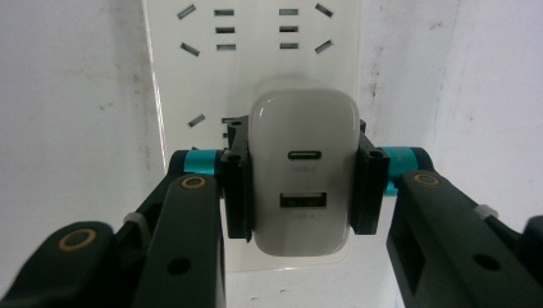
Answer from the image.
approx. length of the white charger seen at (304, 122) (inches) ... 2.3
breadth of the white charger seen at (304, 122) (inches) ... 1.3
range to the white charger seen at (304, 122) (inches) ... 3.4
